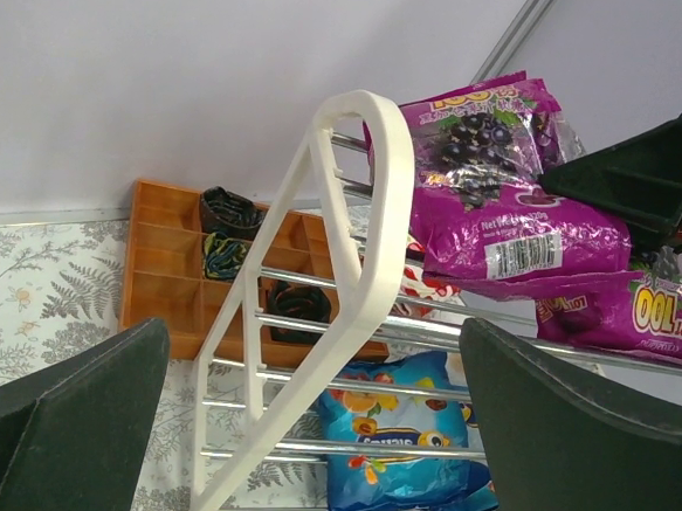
The z-distance from the camera to the spot at (612, 115) is 78.3cm.
The spot at (264, 487) appears at a camera distance of 53.7cm.
Depth-wise, of the spot at (395, 129) and the spot at (195, 23), the nearer is the spot at (395, 129).
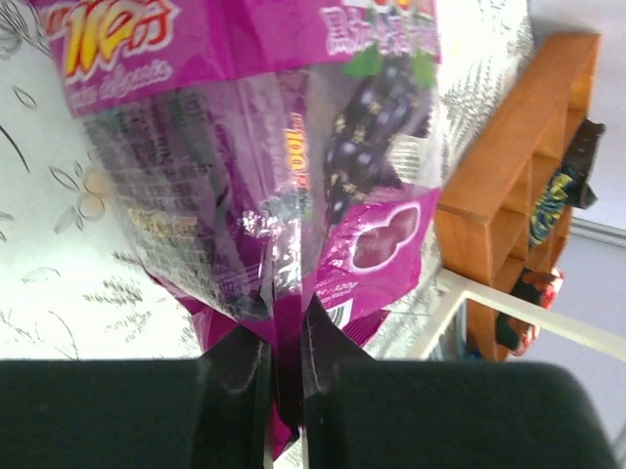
The z-distance from the camera to the spot at (6, 89) is 12.0cm.
The spot at (100, 347) appears at a camera distance of 16.8cm.
Depth-wise, of the spot at (228, 86) and the spot at (81, 157), the nearer is the spot at (228, 86).
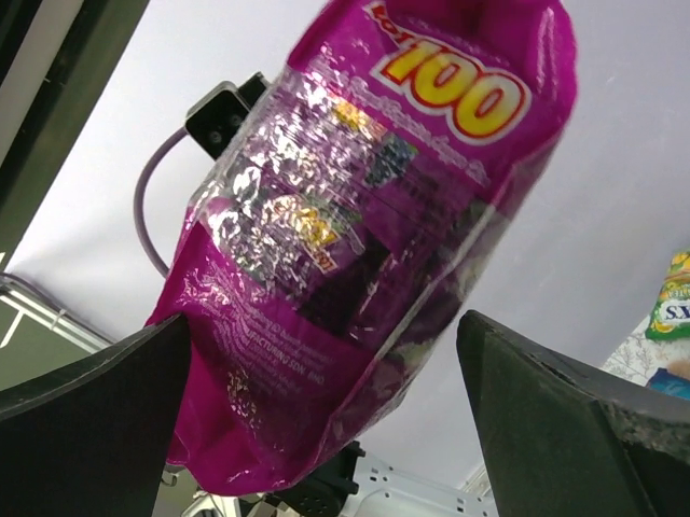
The z-distance from the camera to the spot at (625, 347) is 75.9cm.
The spot at (549, 444) appears at a camera distance of 8.9cm.
Depth-wise, of the spot at (412, 446) and the spot at (5, 129), the nearer is the spot at (412, 446).
